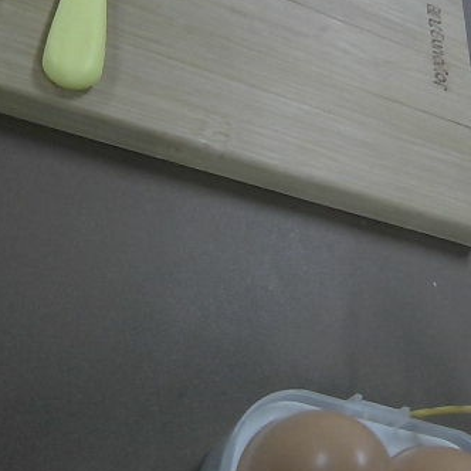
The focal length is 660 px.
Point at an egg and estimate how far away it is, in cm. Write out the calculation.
Pixel: (311, 444)
Edges: (247, 444), (382, 444)
Span in pixels = 382 - 247 = 135 px
True span ≈ 4.0 cm
Distance = focal length * true span / span in pixels = 660 * 4.0 / 135 = 19.6 cm
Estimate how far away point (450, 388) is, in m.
0.279
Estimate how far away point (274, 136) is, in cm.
29.0
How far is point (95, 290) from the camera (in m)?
0.234
